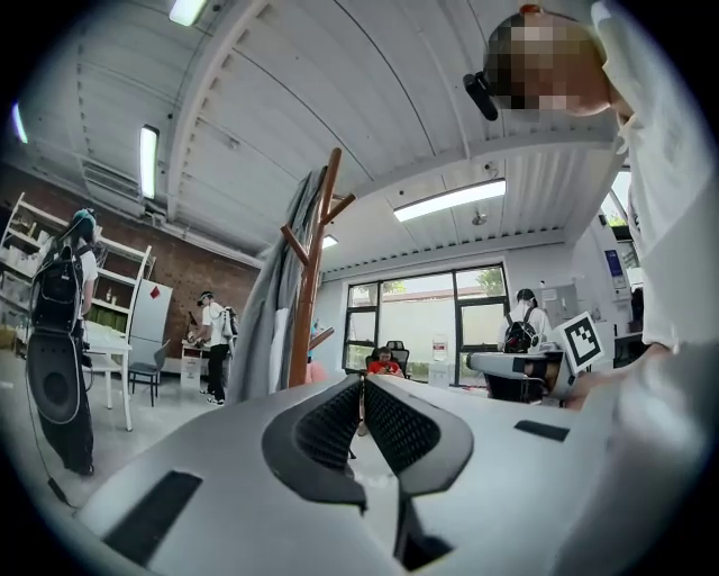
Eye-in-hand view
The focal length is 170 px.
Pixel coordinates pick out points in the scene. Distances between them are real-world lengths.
- d(the point at 382,147, the point at 303,326): 1.8 m
- real distance the point at 237,222 to the point at 510,222: 4.5 m
- coat rack position in the image: 309,280
